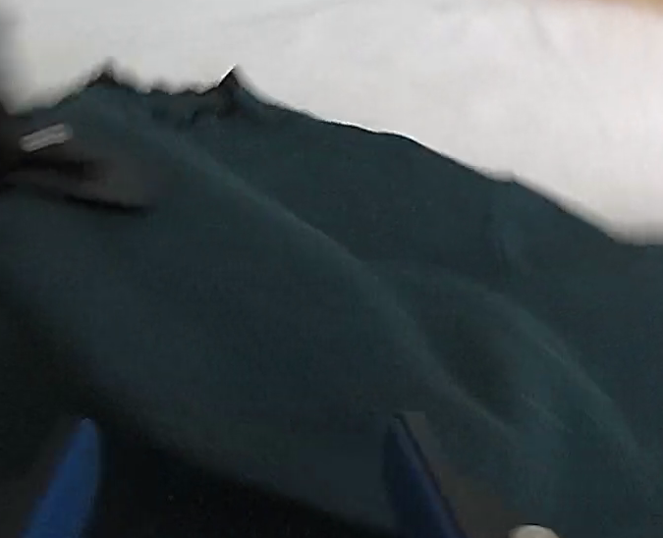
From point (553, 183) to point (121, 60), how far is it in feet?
1.153

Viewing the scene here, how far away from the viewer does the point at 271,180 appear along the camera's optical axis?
290 millimetres

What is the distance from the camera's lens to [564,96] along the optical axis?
40.2 centimetres

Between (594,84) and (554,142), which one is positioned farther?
(594,84)

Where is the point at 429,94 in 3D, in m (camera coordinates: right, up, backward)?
(0.069, 0.116, -0.395)

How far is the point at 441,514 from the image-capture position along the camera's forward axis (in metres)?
0.089

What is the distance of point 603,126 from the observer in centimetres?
37.1

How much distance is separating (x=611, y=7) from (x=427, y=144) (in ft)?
1.401

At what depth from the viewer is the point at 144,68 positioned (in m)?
0.443

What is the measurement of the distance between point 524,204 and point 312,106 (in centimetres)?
16.4

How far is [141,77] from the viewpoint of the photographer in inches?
17.06

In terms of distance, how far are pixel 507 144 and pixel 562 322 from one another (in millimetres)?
157

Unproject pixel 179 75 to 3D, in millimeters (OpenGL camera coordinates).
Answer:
(-111, 147, -429)

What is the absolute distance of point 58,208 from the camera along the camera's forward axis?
164 mm

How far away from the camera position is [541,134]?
0.360 meters

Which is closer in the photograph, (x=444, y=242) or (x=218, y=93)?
(x=444, y=242)

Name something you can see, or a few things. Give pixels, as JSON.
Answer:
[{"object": "garment", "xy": [336, 293]}]

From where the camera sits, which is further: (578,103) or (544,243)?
(578,103)
